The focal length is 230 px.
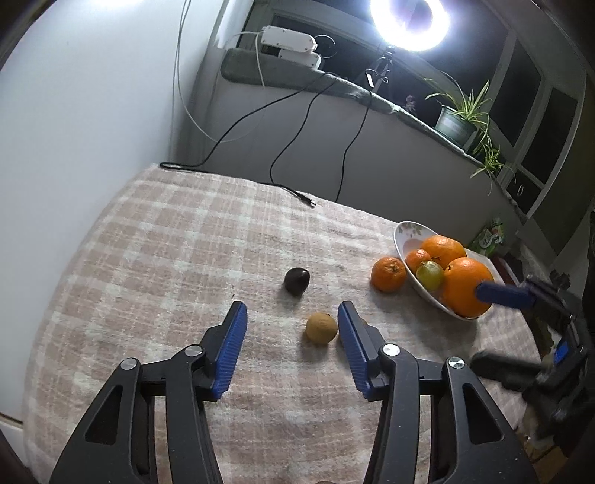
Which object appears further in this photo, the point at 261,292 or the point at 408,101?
the point at 408,101

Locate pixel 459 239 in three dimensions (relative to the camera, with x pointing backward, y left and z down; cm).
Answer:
(-83.5, -75.2, -3.6)

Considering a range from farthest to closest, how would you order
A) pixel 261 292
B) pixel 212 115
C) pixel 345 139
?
pixel 345 139 → pixel 212 115 → pixel 261 292

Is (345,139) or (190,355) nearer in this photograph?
(190,355)

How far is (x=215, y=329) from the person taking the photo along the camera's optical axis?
0.093 meters

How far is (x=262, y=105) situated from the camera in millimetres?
450

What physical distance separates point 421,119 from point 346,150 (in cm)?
100.0

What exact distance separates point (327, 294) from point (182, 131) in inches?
18.52

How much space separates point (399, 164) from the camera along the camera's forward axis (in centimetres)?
58.1

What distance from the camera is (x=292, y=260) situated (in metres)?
0.232

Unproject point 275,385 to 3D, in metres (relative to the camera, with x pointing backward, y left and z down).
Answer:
(-0.137, 0.013, 0.095)

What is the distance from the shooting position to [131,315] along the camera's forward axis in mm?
132

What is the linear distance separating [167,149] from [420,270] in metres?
0.473

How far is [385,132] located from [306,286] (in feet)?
1.692

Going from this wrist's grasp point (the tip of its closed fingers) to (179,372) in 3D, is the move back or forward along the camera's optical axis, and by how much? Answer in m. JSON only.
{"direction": "back", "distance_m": 0.068}

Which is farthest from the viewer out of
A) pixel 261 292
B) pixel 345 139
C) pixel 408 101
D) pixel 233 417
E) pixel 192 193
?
pixel 408 101

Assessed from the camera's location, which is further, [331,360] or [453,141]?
[453,141]

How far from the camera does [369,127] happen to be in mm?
504

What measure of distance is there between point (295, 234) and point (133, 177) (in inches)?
9.32

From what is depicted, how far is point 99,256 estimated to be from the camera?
15.1 centimetres

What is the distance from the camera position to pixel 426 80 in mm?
941

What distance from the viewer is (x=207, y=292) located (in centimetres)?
17.3

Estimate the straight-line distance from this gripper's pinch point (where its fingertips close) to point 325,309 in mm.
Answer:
81

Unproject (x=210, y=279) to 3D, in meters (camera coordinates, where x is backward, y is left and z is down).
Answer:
(-0.183, 0.070, 0.027)

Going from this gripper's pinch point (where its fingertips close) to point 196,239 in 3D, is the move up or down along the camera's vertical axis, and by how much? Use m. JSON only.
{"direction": "up", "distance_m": 0.043}

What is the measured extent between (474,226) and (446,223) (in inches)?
8.24

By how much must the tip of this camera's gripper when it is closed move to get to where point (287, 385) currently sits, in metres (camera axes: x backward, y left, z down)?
(-0.009, 0.004, 0.062)
